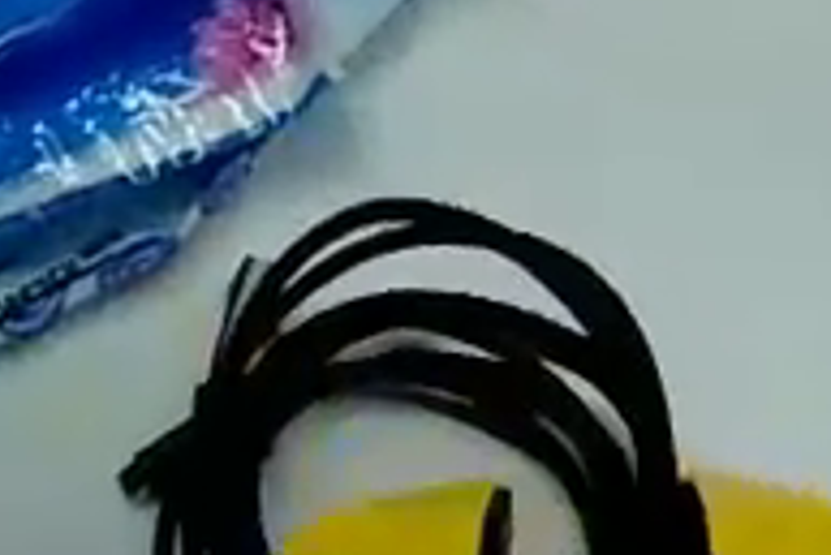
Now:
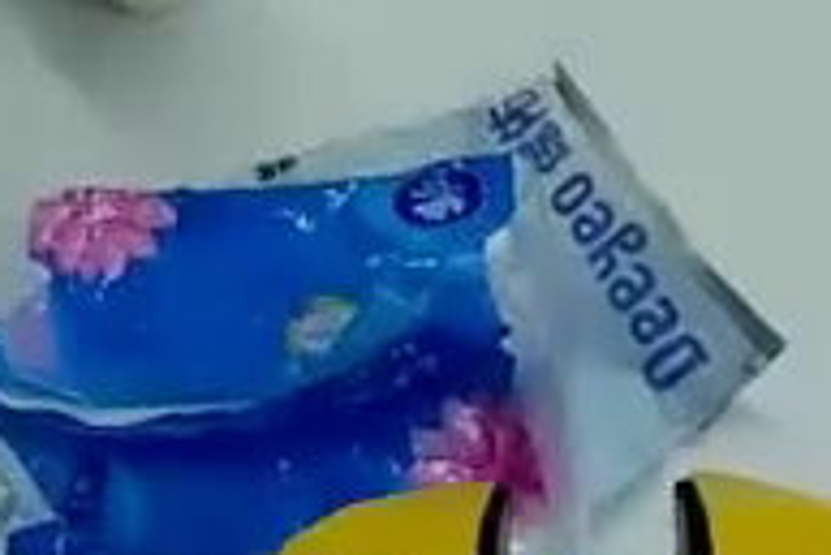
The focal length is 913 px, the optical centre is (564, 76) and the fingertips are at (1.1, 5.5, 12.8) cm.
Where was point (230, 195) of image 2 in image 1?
out of view
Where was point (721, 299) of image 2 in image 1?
out of view
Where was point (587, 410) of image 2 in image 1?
out of view
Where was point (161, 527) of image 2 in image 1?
[8, 150]
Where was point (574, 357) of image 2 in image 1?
out of view
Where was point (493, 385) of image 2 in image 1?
out of view
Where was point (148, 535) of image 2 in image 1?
out of view
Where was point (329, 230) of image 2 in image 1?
out of view
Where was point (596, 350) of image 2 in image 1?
out of view
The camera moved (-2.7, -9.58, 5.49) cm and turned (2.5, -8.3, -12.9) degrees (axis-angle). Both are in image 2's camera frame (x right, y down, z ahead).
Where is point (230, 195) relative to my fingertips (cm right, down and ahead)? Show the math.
Same point in image 1: out of view, so can't triangulate
Depth by eye ≈ 21.8 cm
Right of the camera ≈ -8.4 cm
Down from the camera ≈ 3.0 cm
From the fingertips = (right, down, depth) - fingertips = (-8.4, 3.0, 21.8) - (1.1, 5.5, 12.8) = (-9.5, -2.5, 9.0) cm
Is that point where the fingertips would close? no
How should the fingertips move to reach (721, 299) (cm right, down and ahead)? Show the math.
Same point in image 1: out of view, so can't triangulate
Depth by eye ≈ 19.0 cm
Right of the camera ≈ 3.4 cm
Down from the camera ≈ 4.8 cm
From the fingertips = (right, down, depth) - fingertips = (3.4, 4.8, 19.0) - (1.1, 5.5, 12.8) = (2.3, -0.7, 6.2) cm
Is that point where the fingertips would close? no
